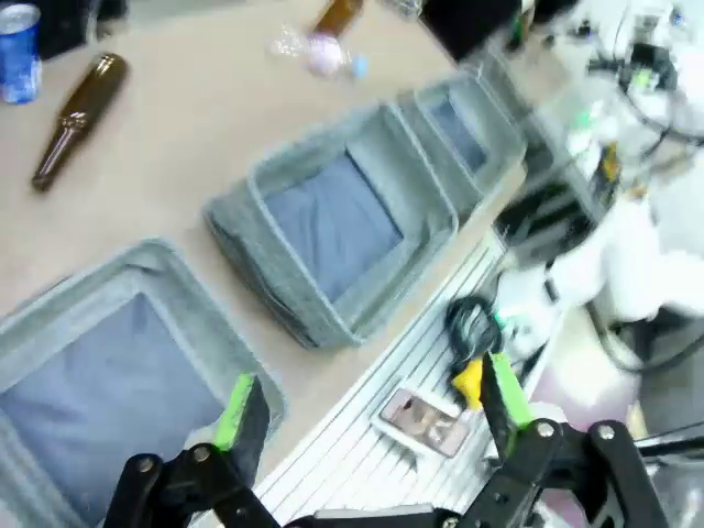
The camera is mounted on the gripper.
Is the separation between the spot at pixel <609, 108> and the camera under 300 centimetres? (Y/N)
Y.
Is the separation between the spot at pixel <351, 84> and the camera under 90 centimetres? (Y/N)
Y.
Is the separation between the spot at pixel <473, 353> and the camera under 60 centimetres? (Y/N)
N.
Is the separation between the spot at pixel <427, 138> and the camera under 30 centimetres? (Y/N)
N.
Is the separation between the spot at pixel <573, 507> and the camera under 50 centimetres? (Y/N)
N.
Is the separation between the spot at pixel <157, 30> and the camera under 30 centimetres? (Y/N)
N.
